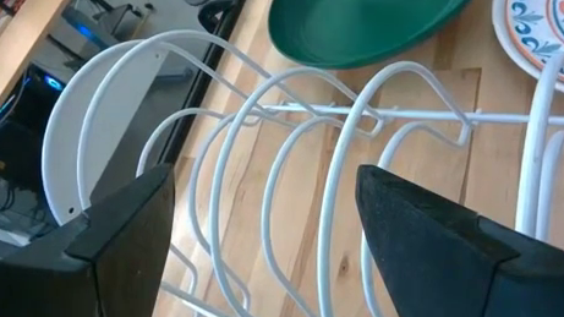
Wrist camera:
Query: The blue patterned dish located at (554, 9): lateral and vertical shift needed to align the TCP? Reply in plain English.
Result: Roughly 26.0 cm to the right and 2.4 cm up.
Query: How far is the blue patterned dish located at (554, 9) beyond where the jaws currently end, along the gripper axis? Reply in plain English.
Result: Around 24.2 cm forward.
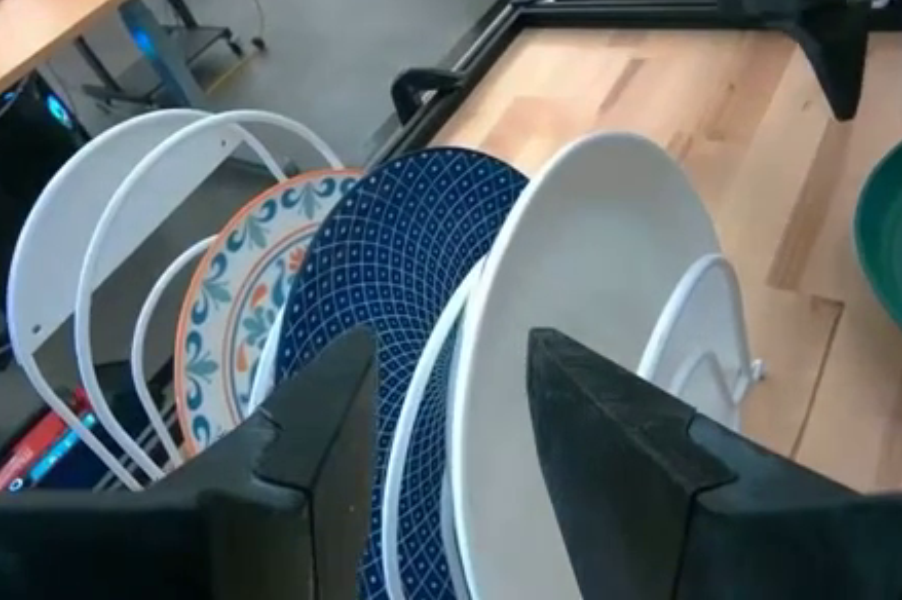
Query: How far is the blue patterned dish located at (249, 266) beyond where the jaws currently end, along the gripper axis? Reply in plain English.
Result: Around 21.0 cm forward.
